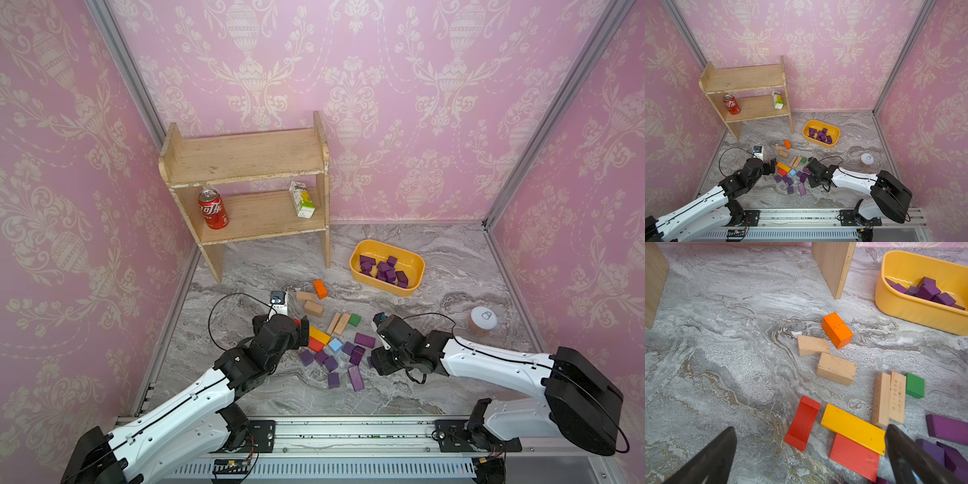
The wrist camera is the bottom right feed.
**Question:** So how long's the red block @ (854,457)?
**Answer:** 62 mm

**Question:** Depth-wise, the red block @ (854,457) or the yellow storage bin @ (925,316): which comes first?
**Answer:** the red block

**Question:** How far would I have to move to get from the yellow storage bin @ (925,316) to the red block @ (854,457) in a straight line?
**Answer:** 286 mm

